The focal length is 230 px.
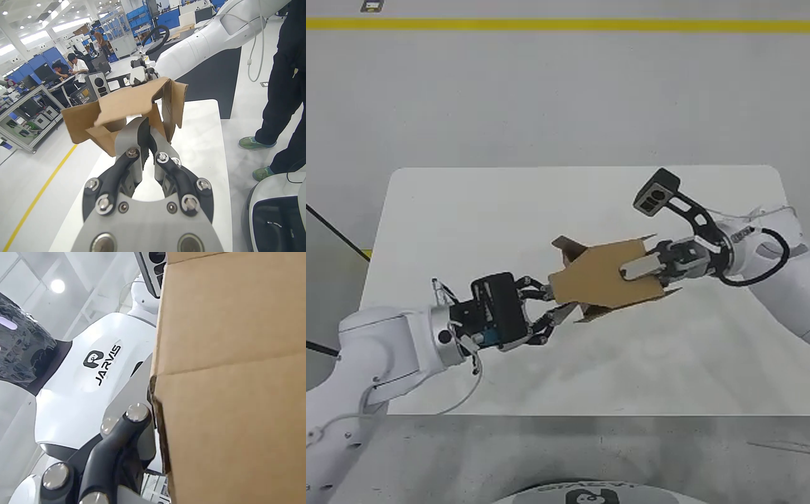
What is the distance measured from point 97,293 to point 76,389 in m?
4.917

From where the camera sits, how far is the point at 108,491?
6.7cm

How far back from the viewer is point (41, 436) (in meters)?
0.416

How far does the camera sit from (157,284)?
253mm

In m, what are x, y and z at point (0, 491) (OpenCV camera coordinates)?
(-2.909, 2.173, 4.912)

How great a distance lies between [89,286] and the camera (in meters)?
4.774

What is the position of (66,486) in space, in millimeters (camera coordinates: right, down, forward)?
(-27, 33, 78)

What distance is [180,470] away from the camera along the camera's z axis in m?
0.062

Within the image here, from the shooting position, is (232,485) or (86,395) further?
(86,395)

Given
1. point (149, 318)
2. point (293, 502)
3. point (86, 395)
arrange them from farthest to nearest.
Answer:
point (149, 318)
point (86, 395)
point (293, 502)

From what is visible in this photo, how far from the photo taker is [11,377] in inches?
18.58

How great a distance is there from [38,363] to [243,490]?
1.643ft

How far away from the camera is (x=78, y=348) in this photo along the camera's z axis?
42.2 cm

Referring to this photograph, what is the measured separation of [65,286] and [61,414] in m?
4.856

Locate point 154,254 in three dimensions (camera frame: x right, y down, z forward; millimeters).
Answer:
(-1, -127, 231)

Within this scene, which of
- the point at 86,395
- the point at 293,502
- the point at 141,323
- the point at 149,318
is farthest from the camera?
the point at 149,318

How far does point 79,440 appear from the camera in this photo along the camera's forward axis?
368 mm

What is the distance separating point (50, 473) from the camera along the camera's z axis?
0.081 m

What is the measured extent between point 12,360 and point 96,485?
0.463m

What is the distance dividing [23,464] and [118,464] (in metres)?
5.940

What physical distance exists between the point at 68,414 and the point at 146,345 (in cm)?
16.0

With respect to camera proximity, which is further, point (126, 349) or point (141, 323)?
point (141, 323)

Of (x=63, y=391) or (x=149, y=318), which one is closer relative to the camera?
(x=63, y=391)
